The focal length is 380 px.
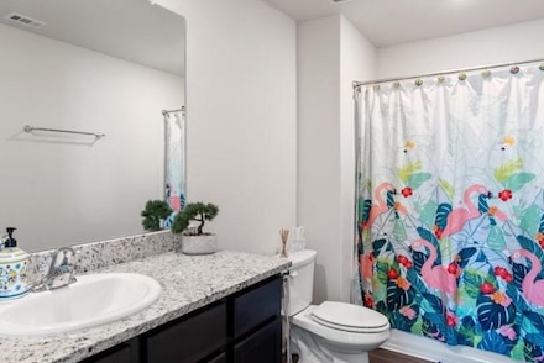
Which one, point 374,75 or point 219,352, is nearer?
point 219,352

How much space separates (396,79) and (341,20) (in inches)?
22.3

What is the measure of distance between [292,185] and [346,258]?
0.66 metres

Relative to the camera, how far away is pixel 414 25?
2968mm

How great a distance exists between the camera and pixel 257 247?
7.80 feet

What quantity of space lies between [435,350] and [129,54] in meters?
2.66

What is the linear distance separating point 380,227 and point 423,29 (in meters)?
1.58

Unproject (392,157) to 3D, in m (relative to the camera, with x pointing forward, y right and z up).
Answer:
(2.82, 0.86, 0.17)

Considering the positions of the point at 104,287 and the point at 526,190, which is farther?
the point at 526,190

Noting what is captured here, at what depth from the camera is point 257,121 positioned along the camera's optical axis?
2.39 meters

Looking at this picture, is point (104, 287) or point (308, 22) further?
point (308, 22)

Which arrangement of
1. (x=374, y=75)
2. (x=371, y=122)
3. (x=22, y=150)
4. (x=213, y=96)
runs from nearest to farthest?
(x=22, y=150) → (x=213, y=96) → (x=371, y=122) → (x=374, y=75)

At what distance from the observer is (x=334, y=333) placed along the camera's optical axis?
7.15 feet

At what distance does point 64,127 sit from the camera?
1.34 meters

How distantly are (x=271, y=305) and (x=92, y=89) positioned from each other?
1.11m

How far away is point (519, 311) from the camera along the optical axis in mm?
2439

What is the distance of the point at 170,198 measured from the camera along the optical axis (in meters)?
1.76

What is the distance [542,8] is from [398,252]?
1.91 meters

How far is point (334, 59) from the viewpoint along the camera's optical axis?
8.94 ft

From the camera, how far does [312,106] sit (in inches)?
111

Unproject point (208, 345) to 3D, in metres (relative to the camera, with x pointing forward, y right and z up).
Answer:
(1.18, -0.20, -0.51)

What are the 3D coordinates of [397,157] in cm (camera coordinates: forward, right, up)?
(280, 88, 17)

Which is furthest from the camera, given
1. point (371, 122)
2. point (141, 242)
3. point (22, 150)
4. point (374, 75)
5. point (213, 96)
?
point (374, 75)
